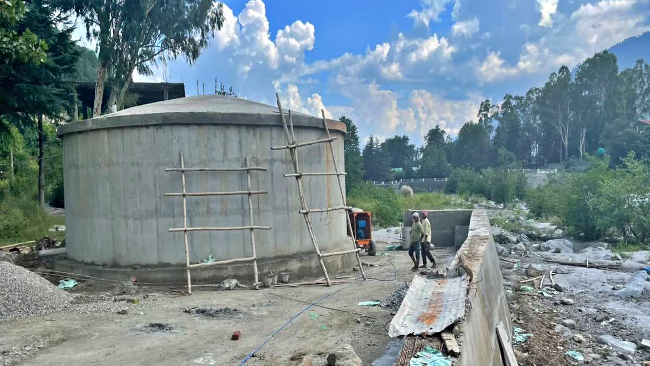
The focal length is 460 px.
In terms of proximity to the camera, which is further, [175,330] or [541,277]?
[541,277]

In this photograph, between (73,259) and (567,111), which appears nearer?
(73,259)

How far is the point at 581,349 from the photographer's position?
8.06 meters

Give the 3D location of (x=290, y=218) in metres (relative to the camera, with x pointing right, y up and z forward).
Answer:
(-0.85, -0.88, 11.30)

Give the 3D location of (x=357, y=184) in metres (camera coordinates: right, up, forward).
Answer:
(2.59, -0.13, 36.34)

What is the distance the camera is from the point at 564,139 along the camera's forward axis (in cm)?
6869

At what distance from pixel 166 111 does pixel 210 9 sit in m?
18.4

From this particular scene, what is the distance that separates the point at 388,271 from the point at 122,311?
6871 millimetres

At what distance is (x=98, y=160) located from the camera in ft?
35.8

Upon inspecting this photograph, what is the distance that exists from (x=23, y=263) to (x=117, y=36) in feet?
50.9

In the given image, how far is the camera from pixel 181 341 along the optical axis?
6.67 meters

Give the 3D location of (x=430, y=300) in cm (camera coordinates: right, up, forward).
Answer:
(132, -147, 574)

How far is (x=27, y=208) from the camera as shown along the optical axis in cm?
2073

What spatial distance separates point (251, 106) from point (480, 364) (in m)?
9.05

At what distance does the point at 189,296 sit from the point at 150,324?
192 centimetres

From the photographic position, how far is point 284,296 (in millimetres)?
9367

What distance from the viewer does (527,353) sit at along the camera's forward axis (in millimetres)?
7484

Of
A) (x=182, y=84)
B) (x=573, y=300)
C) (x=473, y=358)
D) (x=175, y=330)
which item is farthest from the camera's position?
(x=182, y=84)

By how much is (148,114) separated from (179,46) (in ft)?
60.8

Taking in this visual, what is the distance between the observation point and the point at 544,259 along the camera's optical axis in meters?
16.2

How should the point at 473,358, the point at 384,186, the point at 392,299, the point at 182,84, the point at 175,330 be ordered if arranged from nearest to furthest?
1. the point at 473,358
2. the point at 175,330
3. the point at 392,299
4. the point at 182,84
5. the point at 384,186

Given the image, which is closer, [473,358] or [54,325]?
[473,358]

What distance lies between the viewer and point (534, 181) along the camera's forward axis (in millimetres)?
49625
